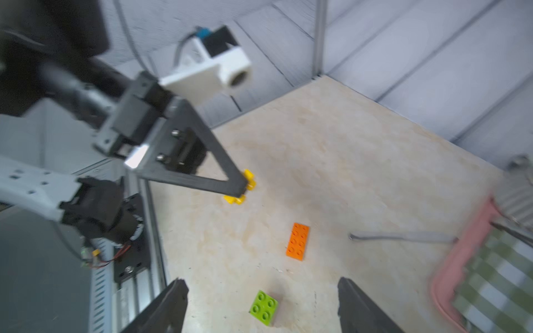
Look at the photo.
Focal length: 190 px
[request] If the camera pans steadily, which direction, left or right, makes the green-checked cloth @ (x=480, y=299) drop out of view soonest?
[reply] Left.
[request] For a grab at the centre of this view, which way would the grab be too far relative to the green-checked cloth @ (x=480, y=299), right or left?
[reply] Left.
